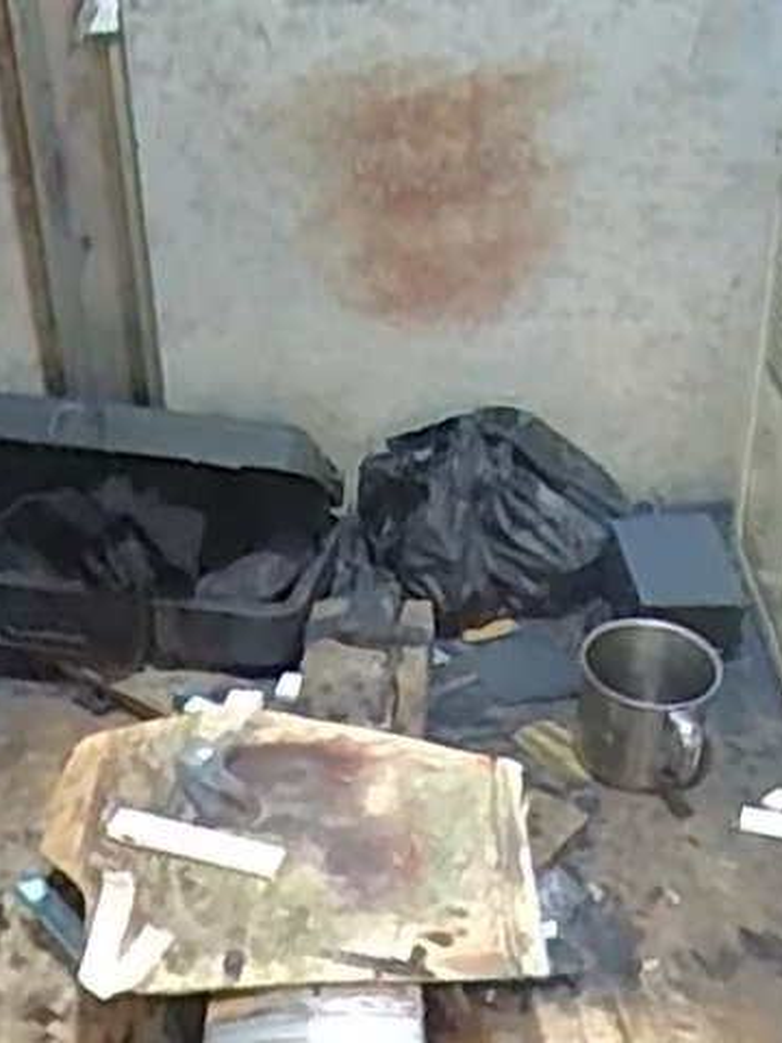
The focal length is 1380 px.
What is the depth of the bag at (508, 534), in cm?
98.4
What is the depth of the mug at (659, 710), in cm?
84.3
